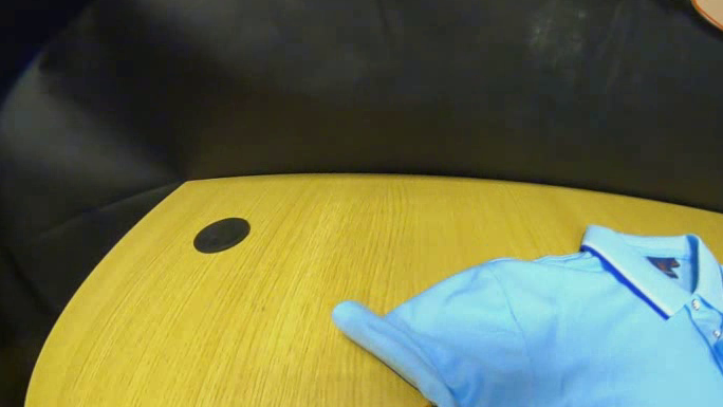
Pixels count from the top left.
How far does the surface at (200,311) lie from the point of view of this shot (millimeters)?
Answer: Its depth is about 204mm.
Can you tell how far the light blue shirt at pixel (655,388) is from the camera (millimeters)?
Answer: Estimated at 107mm.
what depth is the surface at (483,382) at
Use millimeters.
Answer: Roughly 139mm.
